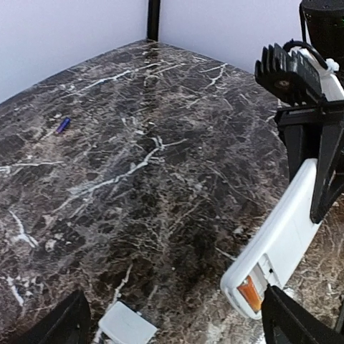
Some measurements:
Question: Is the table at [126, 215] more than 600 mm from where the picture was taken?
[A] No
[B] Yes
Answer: A

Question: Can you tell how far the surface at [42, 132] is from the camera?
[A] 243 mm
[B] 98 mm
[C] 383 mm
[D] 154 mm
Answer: C

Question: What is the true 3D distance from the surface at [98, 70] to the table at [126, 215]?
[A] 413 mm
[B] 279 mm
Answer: A

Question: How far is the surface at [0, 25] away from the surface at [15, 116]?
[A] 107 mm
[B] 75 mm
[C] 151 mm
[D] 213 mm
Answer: D

